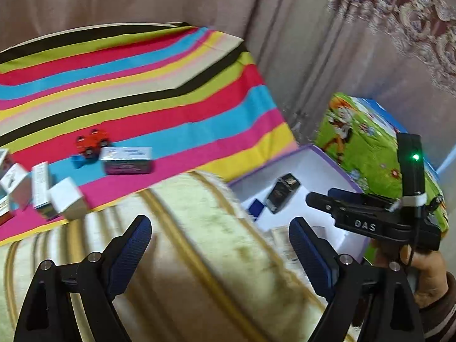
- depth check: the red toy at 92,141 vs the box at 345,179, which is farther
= box
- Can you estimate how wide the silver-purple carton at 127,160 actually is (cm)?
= 3.7
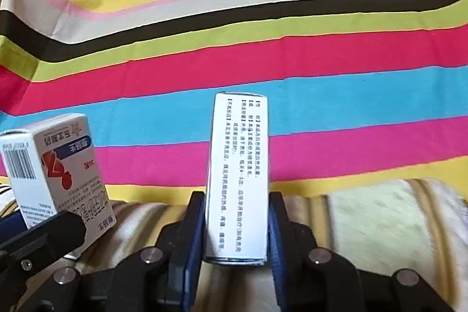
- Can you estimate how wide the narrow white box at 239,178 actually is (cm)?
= 2.4
